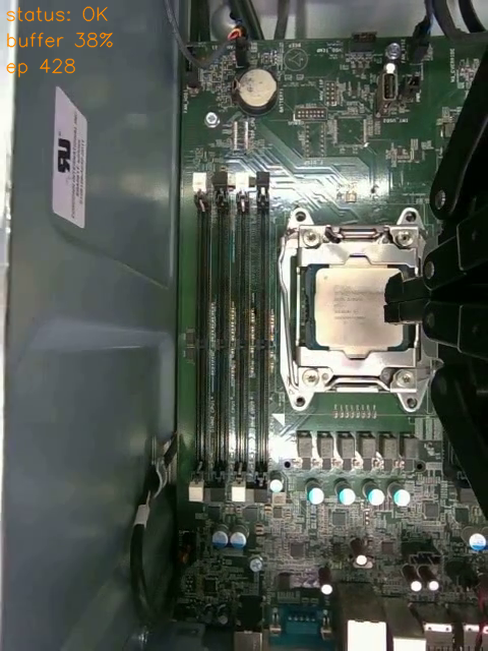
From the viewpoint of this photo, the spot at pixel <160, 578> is 17.7 centimeters away.
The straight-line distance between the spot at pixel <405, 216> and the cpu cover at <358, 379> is 8.6 centimeters.
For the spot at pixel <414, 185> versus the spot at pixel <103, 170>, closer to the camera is the spot at pixel <103, 170>.
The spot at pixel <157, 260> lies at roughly 17.9 centimeters from the camera.
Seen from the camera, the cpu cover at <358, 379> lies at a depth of 19.9 centimeters.
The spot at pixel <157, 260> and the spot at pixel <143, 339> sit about 3.7 centimeters from each other.
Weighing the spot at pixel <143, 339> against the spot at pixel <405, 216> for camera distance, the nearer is the spot at pixel <143, 339>.
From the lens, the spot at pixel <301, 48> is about 21.1 centimeters away.
